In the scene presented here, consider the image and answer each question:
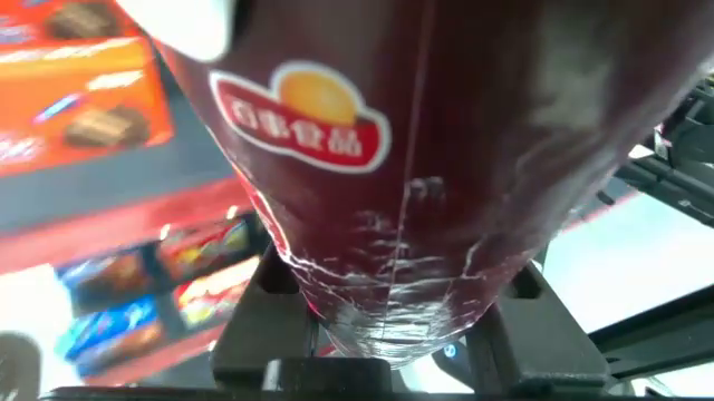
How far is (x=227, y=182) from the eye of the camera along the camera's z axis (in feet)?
1.264

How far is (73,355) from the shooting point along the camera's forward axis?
0.510m

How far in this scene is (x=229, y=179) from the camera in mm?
387

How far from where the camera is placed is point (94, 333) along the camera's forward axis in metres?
0.525

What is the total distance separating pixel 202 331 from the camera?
1.972ft

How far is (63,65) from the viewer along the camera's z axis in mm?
287

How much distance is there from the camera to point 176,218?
35.7 cm
